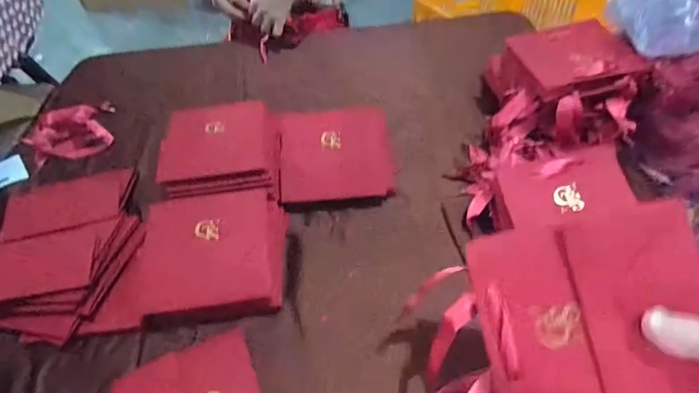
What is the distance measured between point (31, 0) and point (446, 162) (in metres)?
1.087

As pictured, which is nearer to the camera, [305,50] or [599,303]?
[599,303]

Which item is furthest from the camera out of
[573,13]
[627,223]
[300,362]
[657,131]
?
[573,13]

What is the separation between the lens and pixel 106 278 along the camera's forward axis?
19.23 inches

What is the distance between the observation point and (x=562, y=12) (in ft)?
4.461

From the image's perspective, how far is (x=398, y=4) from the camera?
2017 millimetres

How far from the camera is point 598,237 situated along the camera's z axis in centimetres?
30.0

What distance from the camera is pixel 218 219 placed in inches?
20.07

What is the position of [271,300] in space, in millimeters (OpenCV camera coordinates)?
(-87, 117, 483)

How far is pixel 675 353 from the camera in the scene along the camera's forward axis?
0.256m

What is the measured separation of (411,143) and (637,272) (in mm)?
436

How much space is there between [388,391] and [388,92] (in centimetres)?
52.1

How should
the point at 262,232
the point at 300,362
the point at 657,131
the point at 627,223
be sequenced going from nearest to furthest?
the point at 627,223 → the point at 300,362 → the point at 262,232 → the point at 657,131

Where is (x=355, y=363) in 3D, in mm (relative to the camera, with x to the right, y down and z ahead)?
(6, 177, 456)

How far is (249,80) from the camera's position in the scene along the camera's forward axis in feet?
2.751

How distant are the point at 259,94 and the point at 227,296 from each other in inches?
17.13

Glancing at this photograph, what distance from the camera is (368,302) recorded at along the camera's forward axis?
1.648 ft

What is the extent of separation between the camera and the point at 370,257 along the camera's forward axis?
0.545 metres

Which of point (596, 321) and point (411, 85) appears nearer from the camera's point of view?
point (596, 321)

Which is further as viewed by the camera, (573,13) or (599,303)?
(573,13)

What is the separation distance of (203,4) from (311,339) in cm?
85.6

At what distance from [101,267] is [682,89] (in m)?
0.740

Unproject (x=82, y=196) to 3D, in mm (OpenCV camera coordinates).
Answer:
(-394, 0, 637)
